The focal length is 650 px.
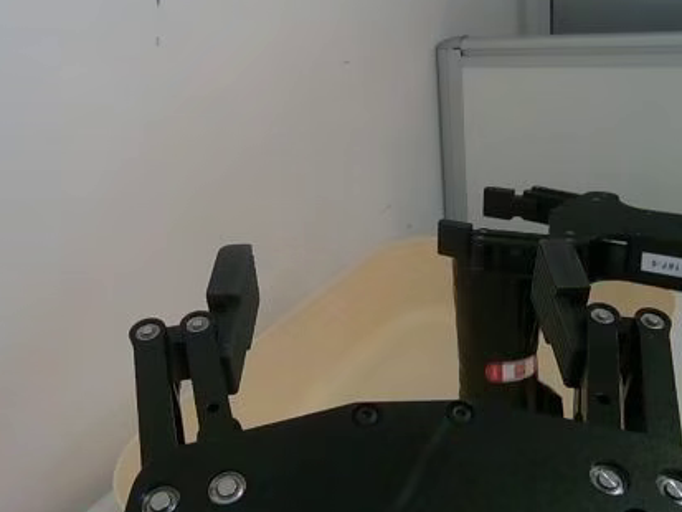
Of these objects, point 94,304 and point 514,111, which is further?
point 514,111

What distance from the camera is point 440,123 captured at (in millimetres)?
744

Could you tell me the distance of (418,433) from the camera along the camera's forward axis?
0.378 feet

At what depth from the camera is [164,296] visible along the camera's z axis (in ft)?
1.531

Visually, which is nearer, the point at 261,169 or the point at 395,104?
the point at 261,169

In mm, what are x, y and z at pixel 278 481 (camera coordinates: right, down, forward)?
(-10, 36, 109)

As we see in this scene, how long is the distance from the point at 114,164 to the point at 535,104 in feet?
1.508

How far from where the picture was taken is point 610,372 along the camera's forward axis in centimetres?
14.1

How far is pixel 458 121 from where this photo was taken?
73.5 cm

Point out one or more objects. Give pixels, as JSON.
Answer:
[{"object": "bag", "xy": [496, 324]}]

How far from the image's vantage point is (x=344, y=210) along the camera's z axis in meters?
0.625

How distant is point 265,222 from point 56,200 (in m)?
0.185

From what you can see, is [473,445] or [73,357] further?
[73,357]

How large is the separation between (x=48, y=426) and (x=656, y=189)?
0.590 metres

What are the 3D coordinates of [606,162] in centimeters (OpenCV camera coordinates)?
(28.4, -9.9, 67.2)

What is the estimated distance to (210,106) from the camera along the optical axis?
45.3 centimetres

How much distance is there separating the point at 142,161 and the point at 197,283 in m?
0.110

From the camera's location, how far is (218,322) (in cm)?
16.1
